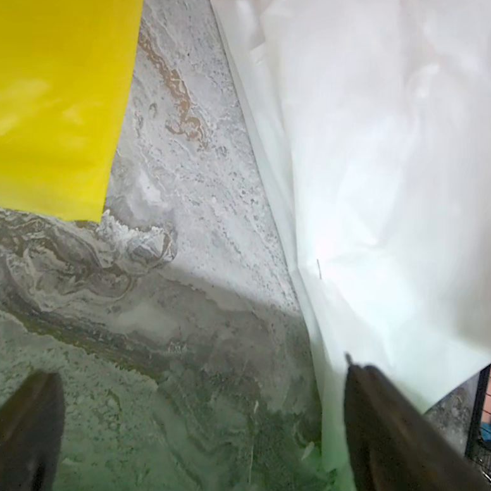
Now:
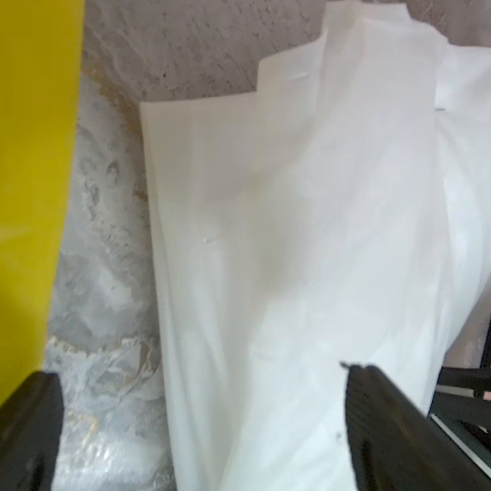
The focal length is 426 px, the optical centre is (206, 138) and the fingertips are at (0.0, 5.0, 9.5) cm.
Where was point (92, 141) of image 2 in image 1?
[141, 87]
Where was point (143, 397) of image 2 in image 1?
[163, 275]
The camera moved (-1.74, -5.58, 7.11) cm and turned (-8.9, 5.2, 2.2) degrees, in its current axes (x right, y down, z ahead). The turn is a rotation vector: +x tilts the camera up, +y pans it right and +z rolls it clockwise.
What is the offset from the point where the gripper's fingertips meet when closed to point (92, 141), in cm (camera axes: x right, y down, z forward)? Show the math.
In image 1: (141, 87)
Lens distortion: small
Corrected for the turn = (141, 87) rotated by (8.9, -5.2, -2.2) degrees = (95, 20)
Shift in y = 20 − 141 = -121 px
Pixels from centre = 20 − 138 = -118 px
Depth = (focal length × move down − pixels from centre × move ahead) ÷ shift = (426 × (-5.58) − (-118) × 7.11) ÷ (-121) = (-2377.08 − (-838.98)) ÷ (-121) = -1538.1 ÷ (-121) = 12.7 cm
Right of the camera = (x − centre x) × depth ÷ focal length = (92 − 206) × 12.7 ÷ 426 = -3.4 cm
Down from the camera = (y − centre y) × depth ÷ focal length = (141 − 138) × 12.7 ÷ 426 = 0.1 cm
From the fingertips = (right, down, depth) − fingertips = (-3.4, 0.1, 12.7) − (0.0, 5.0, 9.5) = (-3.4, -4.9, 3.2) cm
Would the fingertips close on that exact spot? no
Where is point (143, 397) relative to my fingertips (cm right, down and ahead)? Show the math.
In image 1: (163, 275)
Lens distortion: small
Corrected for the turn = (163, 275) rotated by (8.9, -5.2, -2.2) degrees = (130, 208)
Shift in y = 208 − 397 = -189 px
Pixels from centre = 208 − 138 = 70 px
Depth = (focal length × move down − pixels from centre × move ahead) ÷ shift = (426 × (-5.58) − 70 × 7.11) ÷ (-189) = (-2377.08 − 497.7) ÷ (-189) = -2874.78 ÷ (-189) = 15.2 cm
Right of the camera ≈ -2.2 cm
Down from the camera ≈ 8.6 cm
From the fingertips = (right, down, depth) − fingertips = (-2.2, 8.6, 15.2) − (0.0, 5.0, 9.5) = (-2.2, 3.6, 5.7) cm
Would the fingertips close on that exact spot? no
